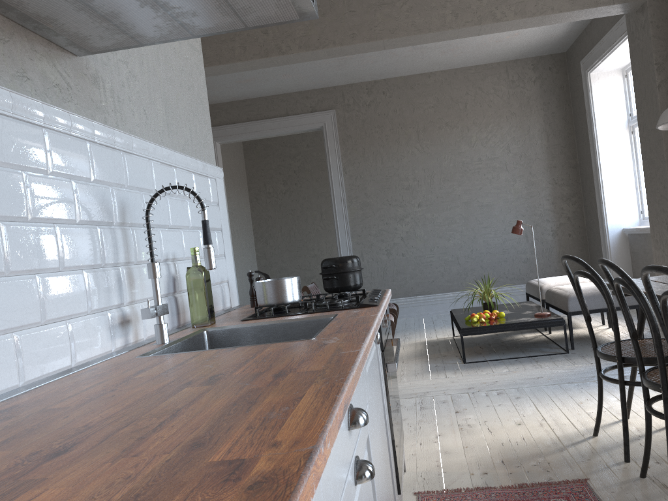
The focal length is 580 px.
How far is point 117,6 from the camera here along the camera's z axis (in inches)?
54.8

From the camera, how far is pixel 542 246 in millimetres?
7759

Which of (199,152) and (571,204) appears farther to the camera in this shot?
(571,204)

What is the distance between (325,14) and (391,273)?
3889 millimetres

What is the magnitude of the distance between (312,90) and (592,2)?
417 centimetres

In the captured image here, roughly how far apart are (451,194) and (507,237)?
96 cm

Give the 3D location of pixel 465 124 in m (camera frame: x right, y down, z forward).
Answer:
(1.44, -1.70, 7.82)

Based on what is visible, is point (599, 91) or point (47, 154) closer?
point (47, 154)

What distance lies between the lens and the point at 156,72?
2.23 m

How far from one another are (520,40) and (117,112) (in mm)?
6159

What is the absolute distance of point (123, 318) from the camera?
1.68 metres

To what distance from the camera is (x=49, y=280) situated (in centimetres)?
137

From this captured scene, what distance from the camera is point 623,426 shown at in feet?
8.33

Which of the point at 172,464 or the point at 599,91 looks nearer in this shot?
the point at 172,464

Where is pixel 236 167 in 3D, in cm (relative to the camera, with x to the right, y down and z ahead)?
(-212, -144, 999)

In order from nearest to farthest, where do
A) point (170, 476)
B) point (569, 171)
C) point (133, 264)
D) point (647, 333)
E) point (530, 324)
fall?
point (170, 476), point (133, 264), point (530, 324), point (647, 333), point (569, 171)

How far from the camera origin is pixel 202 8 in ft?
4.78

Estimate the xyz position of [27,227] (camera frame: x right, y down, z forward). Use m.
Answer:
(-0.75, -0.05, 1.31)

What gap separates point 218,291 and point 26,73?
1.25 meters

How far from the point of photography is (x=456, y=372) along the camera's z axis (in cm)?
450

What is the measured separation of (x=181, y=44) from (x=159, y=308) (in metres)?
1.38

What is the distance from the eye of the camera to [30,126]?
1367 millimetres

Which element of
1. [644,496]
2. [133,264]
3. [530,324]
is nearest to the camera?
[133,264]
